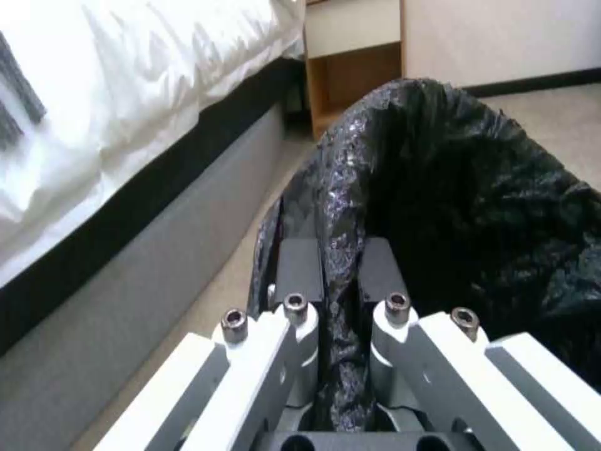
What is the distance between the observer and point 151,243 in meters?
0.610

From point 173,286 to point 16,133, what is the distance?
369mm

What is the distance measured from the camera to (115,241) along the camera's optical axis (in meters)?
0.530

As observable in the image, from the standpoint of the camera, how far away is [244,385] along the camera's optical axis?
0.227 feet

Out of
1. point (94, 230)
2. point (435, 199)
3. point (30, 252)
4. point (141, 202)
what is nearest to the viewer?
point (435, 199)

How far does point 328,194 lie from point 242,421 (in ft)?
0.233

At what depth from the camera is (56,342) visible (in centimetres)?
46.2

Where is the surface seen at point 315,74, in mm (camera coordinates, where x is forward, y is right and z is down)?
(1350, 54, -511)

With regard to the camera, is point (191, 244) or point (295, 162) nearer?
point (191, 244)

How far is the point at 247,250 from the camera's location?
0.848 meters

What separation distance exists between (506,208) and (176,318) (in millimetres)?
652

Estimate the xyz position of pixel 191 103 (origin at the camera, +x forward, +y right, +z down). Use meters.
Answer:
(0.658, -0.238, -0.204)

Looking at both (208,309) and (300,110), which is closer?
(208,309)

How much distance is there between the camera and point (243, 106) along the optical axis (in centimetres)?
93.3

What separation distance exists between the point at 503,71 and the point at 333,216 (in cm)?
161.6

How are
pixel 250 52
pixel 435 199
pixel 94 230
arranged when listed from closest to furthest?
pixel 435 199
pixel 94 230
pixel 250 52

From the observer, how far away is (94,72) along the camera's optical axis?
0.436 m

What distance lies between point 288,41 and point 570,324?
1094 millimetres

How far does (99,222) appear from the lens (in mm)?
495

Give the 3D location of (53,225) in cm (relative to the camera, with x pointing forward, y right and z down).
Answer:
(38.6, -31.6, -0.4)

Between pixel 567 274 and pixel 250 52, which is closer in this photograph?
pixel 567 274

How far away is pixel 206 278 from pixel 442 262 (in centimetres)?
65.1

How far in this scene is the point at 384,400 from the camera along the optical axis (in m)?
0.094
